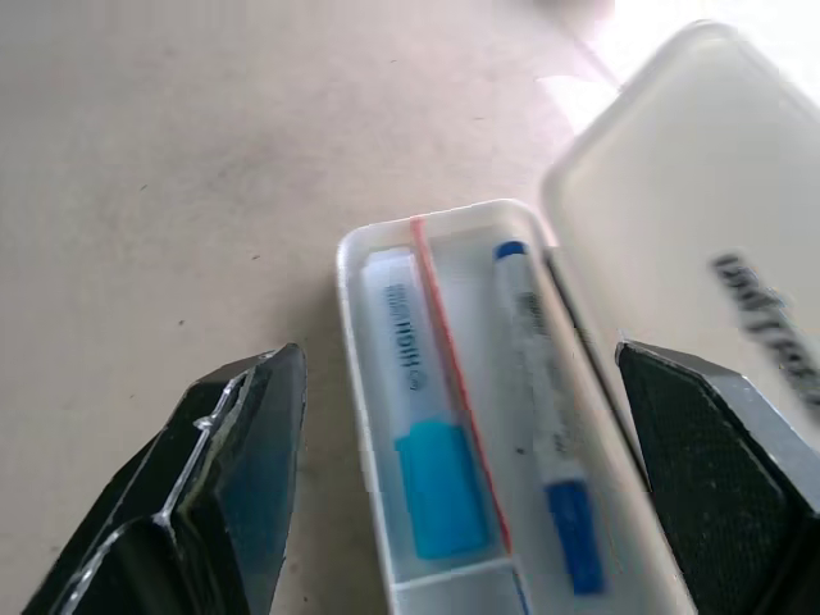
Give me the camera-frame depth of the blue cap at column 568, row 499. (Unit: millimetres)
approximately 160 millimetres
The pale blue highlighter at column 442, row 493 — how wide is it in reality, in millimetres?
approximately 22 millimetres
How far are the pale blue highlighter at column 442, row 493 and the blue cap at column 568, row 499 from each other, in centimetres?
approximately 4.0 centimetres
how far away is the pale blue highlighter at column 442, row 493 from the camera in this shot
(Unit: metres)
approximately 0.161 metres
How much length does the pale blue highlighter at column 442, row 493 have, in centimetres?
approximately 11.7 centimetres
